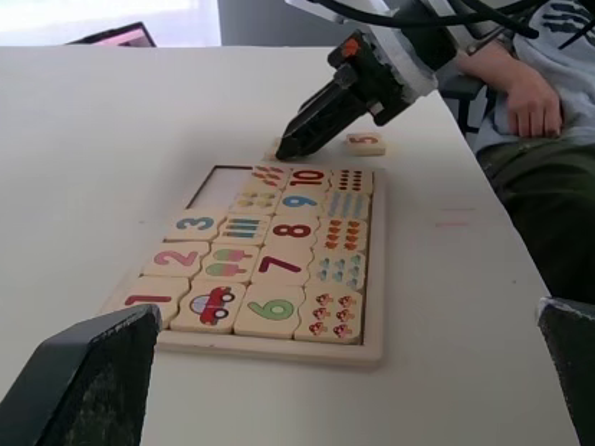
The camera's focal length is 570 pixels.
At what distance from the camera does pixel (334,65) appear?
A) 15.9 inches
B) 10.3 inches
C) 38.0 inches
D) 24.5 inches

A) 15.9 inches

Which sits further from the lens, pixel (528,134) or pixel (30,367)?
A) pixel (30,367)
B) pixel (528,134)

B) pixel (528,134)

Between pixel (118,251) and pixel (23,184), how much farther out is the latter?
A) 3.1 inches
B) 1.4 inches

A) 3.1 inches

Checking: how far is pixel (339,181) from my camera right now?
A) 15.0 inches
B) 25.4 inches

A) 15.0 inches

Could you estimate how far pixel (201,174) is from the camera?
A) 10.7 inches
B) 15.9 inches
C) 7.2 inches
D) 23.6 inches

B) 15.9 inches

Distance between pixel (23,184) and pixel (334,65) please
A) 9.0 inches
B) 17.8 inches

A) 9.0 inches

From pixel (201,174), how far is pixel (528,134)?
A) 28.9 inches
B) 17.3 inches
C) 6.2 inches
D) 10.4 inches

A) 28.9 inches

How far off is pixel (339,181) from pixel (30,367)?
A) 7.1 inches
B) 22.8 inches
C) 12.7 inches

C) 12.7 inches

